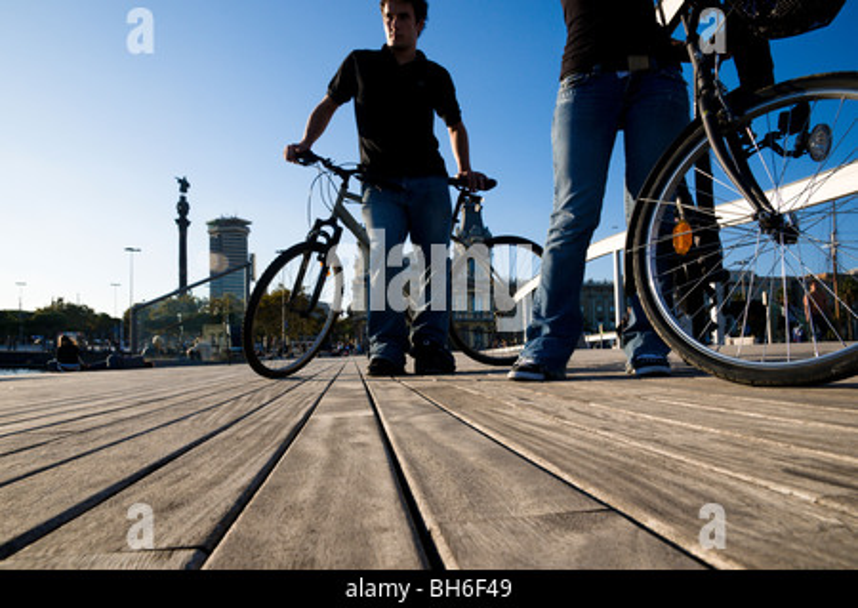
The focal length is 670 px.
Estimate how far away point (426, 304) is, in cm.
306.4
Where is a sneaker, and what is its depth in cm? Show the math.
Pixel: (532, 372)
Endpoints: (510, 370), (565, 376)
Size in pixels = sqrt((565 - 510)^2 + (376 - 370)^2) = 55 px
True size: about 19.0 cm
Depth = focal length * true size / size in pixels = 670 * 19.0 / 55 = 231.5 cm
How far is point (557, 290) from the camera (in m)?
2.363
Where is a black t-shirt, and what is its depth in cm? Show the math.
Pixel: (397, 111)
Endpoints: (363, 50), (431, 174)
Size in pixels = sqrt((431 - 363)^2 + (174 - 50)^2) = 141 px
True size: about 64.0 cm
Depth = focal length * true size / size in pixels = 670 * 64.0 / 141 = 304.1 cm
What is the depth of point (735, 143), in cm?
184.9
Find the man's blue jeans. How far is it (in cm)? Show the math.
Pixel: (584, 195)
Endpoints: (553, 370), (630, 77)
Size in pixels = sqrt((630 - 553)^2 + (370 - 77)^2) = 303 px
True size: about 105.5 cm
Depth = focal length * true size / size in pixels = 670 * 105.5 / 303 = 233.3 cm
